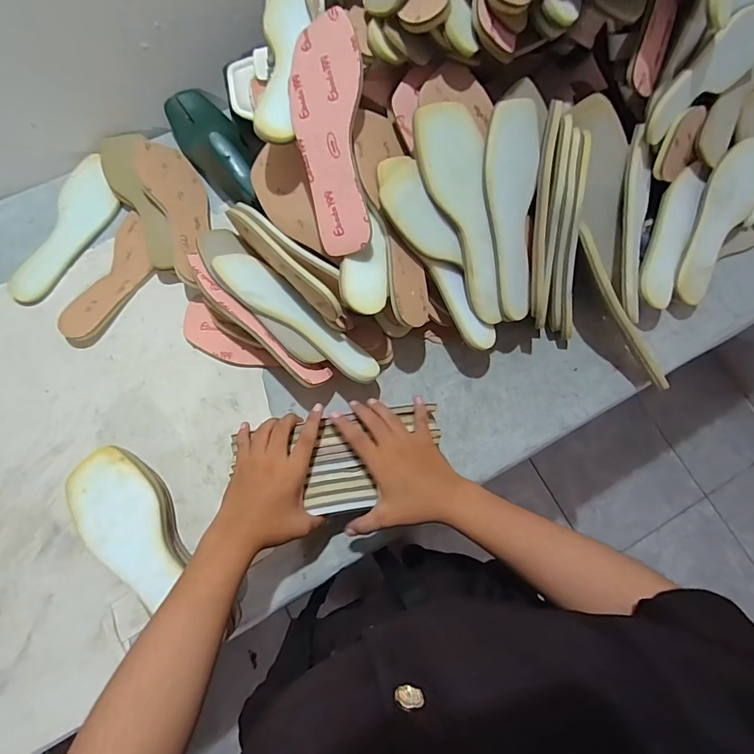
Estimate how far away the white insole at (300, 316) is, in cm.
54.3
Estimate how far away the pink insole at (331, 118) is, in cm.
45.7
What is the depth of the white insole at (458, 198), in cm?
49.6
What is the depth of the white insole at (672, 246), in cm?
58.3
